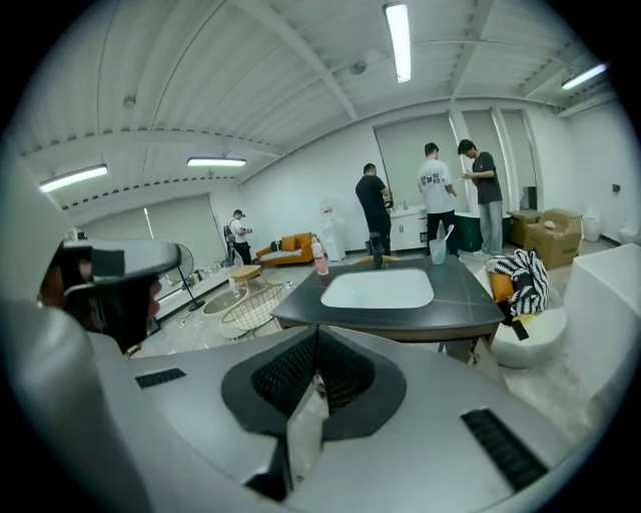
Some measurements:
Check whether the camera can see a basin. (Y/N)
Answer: Y
